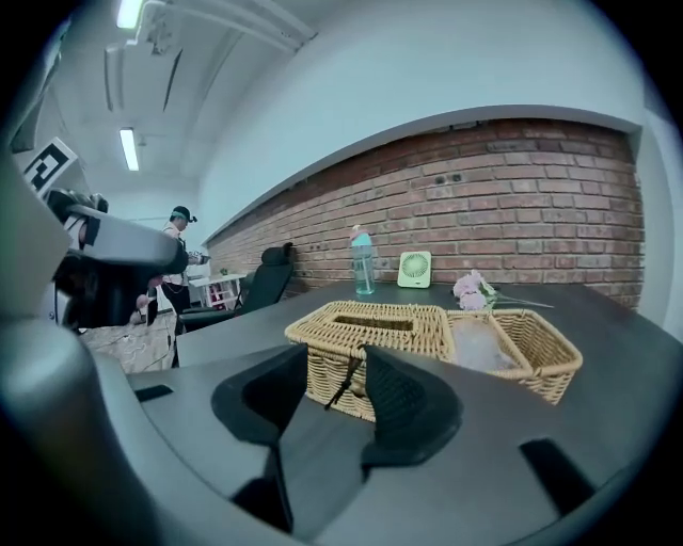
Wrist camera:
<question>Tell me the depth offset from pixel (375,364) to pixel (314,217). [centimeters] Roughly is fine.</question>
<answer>94</answer>
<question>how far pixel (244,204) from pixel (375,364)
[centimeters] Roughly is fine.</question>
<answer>172</answer>
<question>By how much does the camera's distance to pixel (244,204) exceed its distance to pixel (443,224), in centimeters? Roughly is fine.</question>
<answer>76</answer>
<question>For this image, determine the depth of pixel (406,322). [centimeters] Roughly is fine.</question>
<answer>19</answer>
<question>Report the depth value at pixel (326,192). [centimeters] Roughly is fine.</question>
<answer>95</answer>
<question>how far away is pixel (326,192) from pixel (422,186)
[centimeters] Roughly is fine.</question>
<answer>56</answer>
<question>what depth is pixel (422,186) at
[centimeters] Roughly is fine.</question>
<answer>63</answer>
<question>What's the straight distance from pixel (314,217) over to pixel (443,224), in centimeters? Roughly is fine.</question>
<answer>76</answer>
